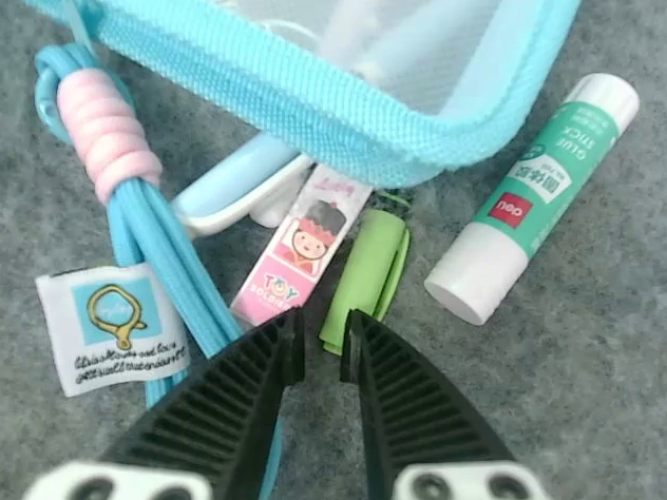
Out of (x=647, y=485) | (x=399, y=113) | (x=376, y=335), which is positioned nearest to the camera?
(x=399, y=113)

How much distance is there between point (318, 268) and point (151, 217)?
0.042 metres

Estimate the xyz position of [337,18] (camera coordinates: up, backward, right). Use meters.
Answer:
(0.064, -0.132, 0.001)

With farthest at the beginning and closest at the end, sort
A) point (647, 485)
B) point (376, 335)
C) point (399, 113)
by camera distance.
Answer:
point (647, 485)
point (376, 335)
point (399, 113)

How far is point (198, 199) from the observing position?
4.68 inches

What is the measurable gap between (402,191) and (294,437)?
3.01 inches

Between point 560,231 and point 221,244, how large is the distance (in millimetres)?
102

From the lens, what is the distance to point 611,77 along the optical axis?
0.135 meters

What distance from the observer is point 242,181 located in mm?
122

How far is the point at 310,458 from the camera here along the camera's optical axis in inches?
5.22

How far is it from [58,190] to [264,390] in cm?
8.2

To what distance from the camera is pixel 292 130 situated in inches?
4.40

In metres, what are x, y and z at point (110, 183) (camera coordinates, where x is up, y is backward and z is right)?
(0.015, -0.110, -0.051)

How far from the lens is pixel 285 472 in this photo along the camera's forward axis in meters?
0.132

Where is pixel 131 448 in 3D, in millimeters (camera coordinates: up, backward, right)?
(-34, -82, -34)

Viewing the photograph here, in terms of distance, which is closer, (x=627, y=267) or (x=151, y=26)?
(x=151, y=26)

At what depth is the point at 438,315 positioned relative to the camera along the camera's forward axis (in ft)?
0.459

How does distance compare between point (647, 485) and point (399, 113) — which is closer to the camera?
point (399, 113)

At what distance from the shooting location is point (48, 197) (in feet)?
0.429

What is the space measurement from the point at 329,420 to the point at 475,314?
5.0cm

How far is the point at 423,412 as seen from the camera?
9.1 centimetres

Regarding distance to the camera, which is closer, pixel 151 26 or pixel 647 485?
pixel 151 26

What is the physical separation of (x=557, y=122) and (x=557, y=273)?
45 mm
